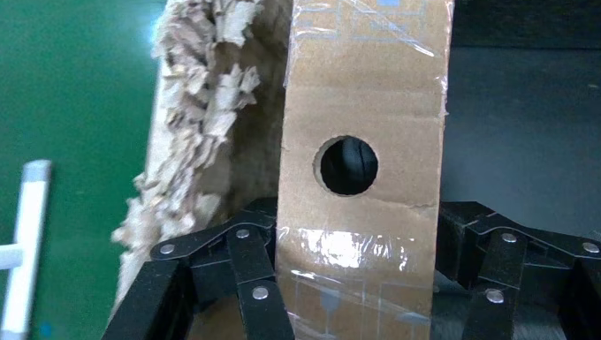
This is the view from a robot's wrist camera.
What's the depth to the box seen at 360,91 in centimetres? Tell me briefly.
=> Its depth is about 12.2 centimeters.
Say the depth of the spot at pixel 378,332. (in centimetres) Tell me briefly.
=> About 11.9 centimeters.
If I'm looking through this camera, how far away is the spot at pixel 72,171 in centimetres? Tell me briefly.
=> Depth: 40.2 centimeters.
